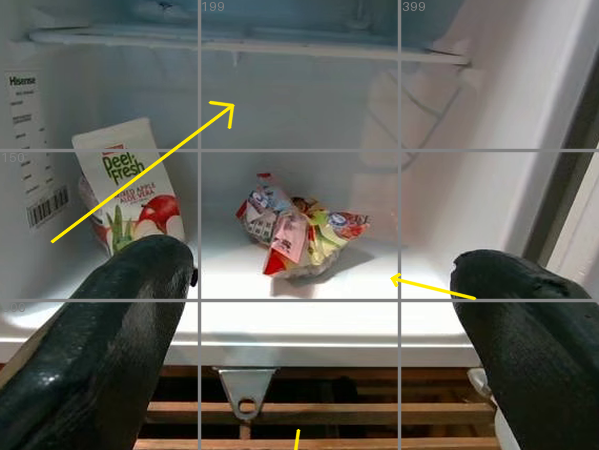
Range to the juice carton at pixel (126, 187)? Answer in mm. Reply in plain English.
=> The juice carton at pixel (126, 187) is at a depth of 359 millimeters.
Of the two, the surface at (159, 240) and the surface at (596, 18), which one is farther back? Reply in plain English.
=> Of the surface at (159, 240) and the surface at (596, 18), the one with the larger depth is the surface at (596, 18).
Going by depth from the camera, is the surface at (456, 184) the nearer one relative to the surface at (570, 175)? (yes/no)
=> no
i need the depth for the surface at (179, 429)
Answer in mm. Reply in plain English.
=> From where the picture was taken, the surface at (179, 429) is about 298 millimeters away.
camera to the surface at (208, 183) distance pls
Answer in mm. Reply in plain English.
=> The distance from the camera to the surface at (208, 183) is 453 millimeters.
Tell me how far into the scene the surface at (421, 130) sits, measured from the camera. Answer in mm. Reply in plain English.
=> The distance between the lens and the surface at (421, 130) is 427 millimeters.
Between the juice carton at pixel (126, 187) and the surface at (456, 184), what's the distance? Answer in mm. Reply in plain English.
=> The 3D distance between the juice carton at pixel (126, 187) and the surface at (456, 184) comes to 281 millimeters.
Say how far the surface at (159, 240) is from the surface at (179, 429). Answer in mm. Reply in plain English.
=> The surface at (159, 240) and the surface at (179, 429) sit about 256 millimeters from each other.
